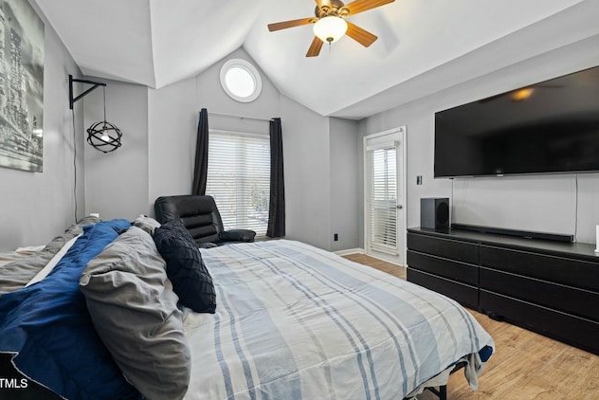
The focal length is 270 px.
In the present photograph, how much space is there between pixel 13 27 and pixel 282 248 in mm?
2098

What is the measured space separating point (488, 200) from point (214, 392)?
333 cm

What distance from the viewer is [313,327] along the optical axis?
1047mm

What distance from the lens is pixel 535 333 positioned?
2256mm

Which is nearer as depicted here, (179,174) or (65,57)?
(65,57)

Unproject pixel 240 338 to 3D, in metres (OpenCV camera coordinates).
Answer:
(-0.21, 0.50, 0.99)

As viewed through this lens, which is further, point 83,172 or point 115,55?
point 83,172

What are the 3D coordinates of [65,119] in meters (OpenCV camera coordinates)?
(-2.08, -0.71, 2.44)

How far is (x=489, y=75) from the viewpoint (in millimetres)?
3002

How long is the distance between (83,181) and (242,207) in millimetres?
2007

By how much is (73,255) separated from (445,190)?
12.1ft

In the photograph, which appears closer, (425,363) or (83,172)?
(425,363)

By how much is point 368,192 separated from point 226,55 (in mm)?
3116

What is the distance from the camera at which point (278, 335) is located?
100 cm

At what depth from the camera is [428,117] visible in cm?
368

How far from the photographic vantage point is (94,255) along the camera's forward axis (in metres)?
1.04

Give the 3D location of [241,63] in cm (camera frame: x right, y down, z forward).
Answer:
(-91, -212, 425)

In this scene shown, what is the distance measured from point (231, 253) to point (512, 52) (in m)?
3.10

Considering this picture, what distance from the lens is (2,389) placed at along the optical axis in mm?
583

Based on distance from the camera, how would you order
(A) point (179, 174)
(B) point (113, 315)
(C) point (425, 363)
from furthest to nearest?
1. (A) point (179, 174)
2. (C) point (425, 363)
3. (B) point (113, 315)

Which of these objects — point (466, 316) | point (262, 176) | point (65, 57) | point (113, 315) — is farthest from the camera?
point (262, 176)

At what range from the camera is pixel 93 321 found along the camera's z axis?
71cm

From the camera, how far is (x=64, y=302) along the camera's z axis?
2.30 ft
